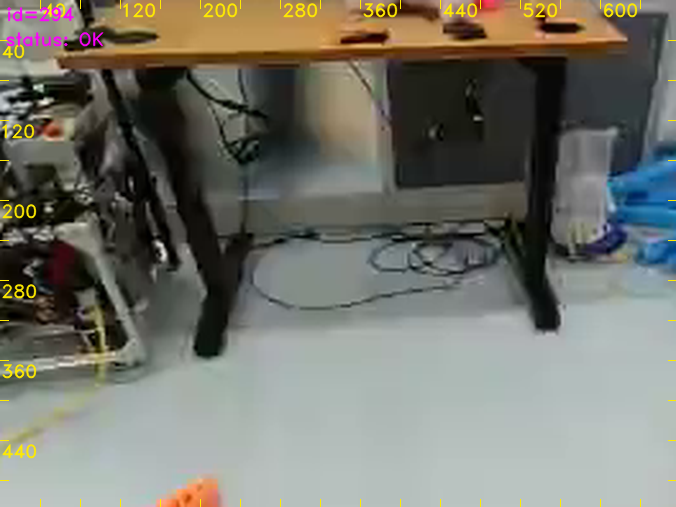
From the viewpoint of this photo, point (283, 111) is one hundred ninety-eight centimetres away.
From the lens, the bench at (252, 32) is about one hundred thirty-seven centimetres away.
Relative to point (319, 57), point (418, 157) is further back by seventy-five centimetres.
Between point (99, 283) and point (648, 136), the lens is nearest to point (99, 283).
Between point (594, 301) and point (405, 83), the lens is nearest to point (594, 301).
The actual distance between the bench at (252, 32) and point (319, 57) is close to nineteen centimetres.
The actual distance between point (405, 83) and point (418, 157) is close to twenty-two centimetres.
